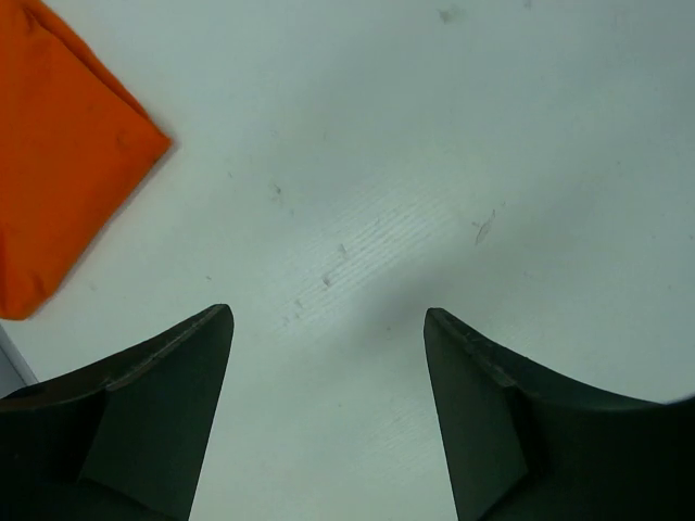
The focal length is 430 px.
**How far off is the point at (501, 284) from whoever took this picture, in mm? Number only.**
325

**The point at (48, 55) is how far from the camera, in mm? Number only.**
357

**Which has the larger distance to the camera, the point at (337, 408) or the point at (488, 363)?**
point at (337, 408)

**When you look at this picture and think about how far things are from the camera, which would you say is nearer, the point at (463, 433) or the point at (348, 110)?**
point at (463, 433)

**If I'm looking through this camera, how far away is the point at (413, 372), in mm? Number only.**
336

